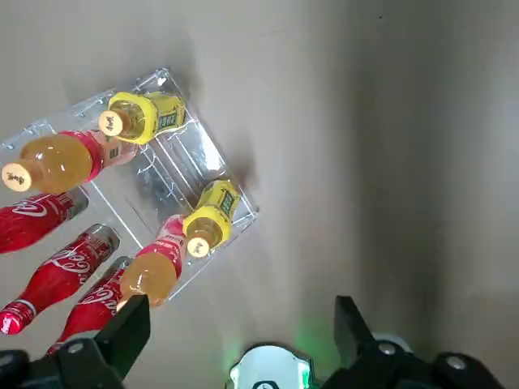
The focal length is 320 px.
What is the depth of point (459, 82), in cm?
52.8
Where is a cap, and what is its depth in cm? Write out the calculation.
Location: (110, 119)
Edges: (98, 122), (123, 122)
Span in the image = 123 − 98 = 25 px
Physical span ≈ 2.8 cm
Depth = focal length × physical span ÷ span in the image = 320 × 2.8 ÷ 25 = 35.8 cm
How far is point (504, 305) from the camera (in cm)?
66.8
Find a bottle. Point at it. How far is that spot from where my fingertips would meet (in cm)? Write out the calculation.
Where the fingertips would meet: at (244, 301), depth ≈ 15.6 cm
Bottle: at (62, 275), depth ≈ 36.4 cm
Ahead = object depth − fingertip depth = 36.4 − 15.6 = 20.8 cm
Right of the fingertips ≈ -22.4 cm
Down from the fingertips ≈ 3.8 cm
Distance = √(ahead² + right² + down²) = √(20.8² + (-22.4)² + 3.8²) = 30.8 cm
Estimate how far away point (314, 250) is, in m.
0.645
